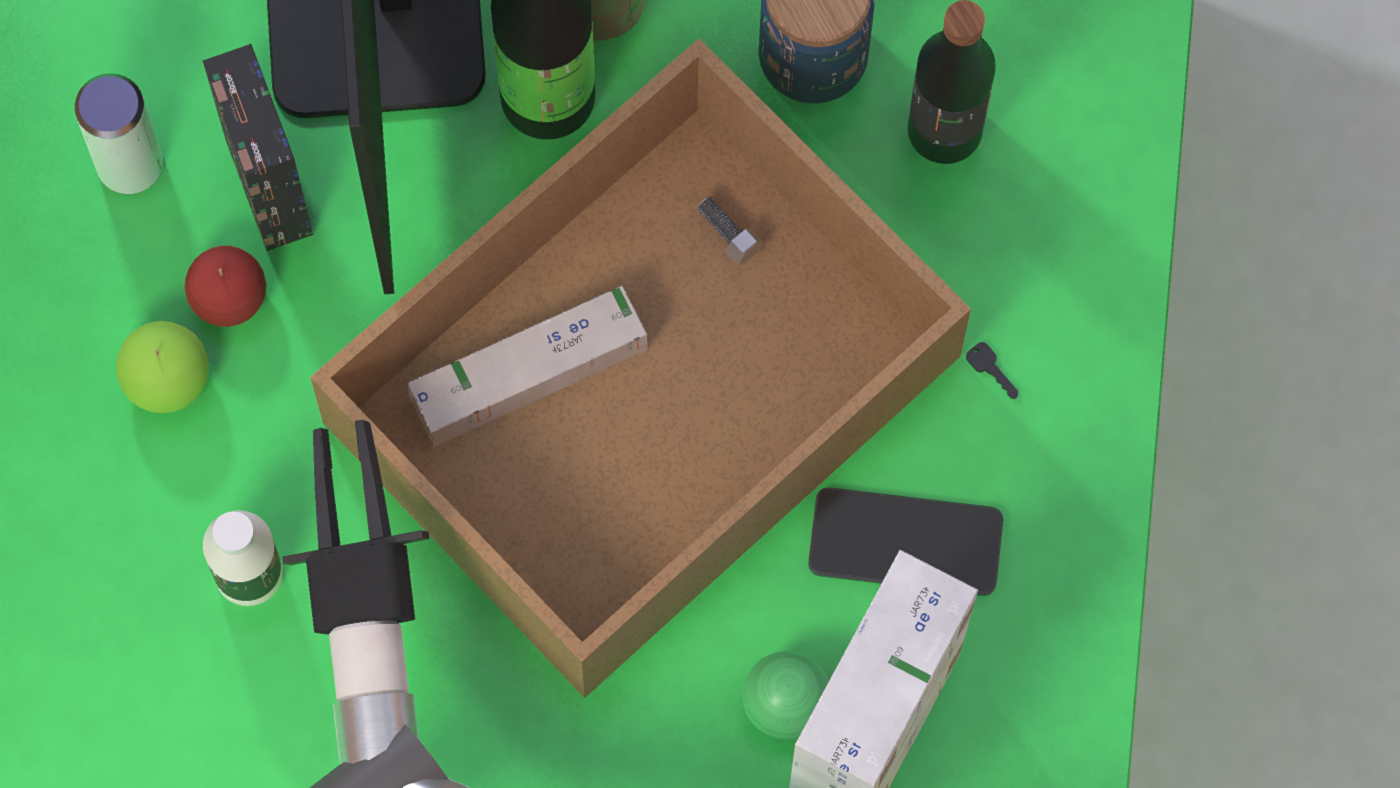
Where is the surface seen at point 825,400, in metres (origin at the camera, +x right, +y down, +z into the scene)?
(0.098, 0.005, 3.250)

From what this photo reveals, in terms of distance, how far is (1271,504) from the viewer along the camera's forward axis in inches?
153.90

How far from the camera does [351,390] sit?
3197 mm

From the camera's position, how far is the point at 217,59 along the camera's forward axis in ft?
10.318

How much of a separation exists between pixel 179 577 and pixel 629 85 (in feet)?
1.744

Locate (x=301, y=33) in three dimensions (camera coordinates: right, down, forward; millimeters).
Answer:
(-318, -288, 3329)

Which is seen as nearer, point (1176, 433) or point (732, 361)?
point (732, 361)

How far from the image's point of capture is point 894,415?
3.246m

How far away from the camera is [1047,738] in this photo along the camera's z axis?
10.420 feet

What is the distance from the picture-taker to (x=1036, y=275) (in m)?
3.285

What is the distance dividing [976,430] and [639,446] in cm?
26.2

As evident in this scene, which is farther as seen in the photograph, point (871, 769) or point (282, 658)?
point (282, 658)

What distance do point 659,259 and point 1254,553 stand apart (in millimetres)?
861

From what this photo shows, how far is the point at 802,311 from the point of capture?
327.1 centimetres

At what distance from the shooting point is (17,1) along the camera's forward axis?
3.346 meters

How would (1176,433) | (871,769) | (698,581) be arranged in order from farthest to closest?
1. (1176,433)
2. (698,581)
3. (871,769)

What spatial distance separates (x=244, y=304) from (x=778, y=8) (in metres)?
0.471
